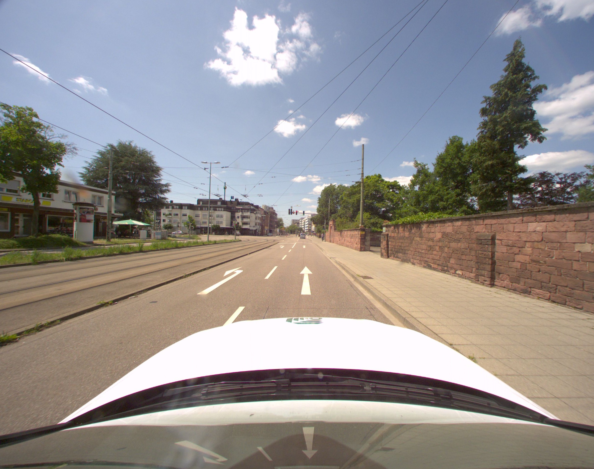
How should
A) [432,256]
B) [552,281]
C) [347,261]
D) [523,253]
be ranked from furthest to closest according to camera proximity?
1. [347,261]
2. [432,256]
3. [523,253]
4. [552,281]

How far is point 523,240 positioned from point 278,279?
21.3ft

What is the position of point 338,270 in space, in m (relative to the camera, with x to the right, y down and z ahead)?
(1.56, 1.54, 9.35)

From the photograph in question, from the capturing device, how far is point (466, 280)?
21.8 ft

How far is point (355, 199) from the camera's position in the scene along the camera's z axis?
129 ft

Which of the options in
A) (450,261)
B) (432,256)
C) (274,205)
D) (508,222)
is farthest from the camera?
(274,205)

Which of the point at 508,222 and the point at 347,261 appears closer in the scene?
the point at 508,222

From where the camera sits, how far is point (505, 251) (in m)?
5.56

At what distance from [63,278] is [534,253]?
12887mm

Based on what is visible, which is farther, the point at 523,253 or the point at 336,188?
the point at 336,188

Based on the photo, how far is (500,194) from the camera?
12491mm

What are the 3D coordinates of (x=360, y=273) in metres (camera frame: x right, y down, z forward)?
(2.10, 1.40, 7.85)

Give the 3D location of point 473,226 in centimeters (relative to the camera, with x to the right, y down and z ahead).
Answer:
(513, -20, 661)

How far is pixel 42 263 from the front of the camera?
9.51m

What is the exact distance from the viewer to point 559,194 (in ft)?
127

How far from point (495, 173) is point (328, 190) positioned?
42616 mm

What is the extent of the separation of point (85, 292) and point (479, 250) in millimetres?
10521

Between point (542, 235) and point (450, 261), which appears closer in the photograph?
point (542, 235)

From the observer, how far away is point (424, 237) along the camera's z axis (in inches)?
368

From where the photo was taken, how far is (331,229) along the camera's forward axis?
40055mm

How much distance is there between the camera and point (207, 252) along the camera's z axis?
1769 centimetres

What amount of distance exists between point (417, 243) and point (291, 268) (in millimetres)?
5762

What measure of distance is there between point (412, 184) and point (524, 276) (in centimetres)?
3817
